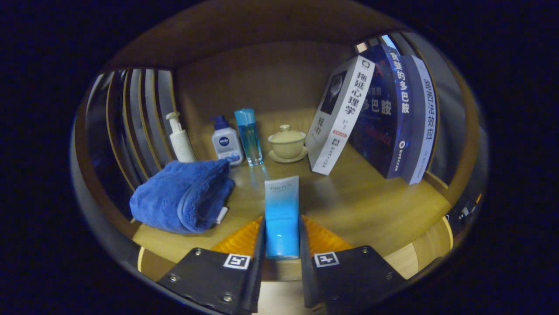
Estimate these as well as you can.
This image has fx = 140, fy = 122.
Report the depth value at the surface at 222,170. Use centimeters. 22.6 centimetres
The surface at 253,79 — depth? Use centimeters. 29.7 centimetres
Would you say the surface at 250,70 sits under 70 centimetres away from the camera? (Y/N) Y
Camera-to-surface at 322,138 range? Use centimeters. 23.7 centimetres
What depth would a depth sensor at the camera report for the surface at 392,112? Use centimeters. 15.4 centimetres
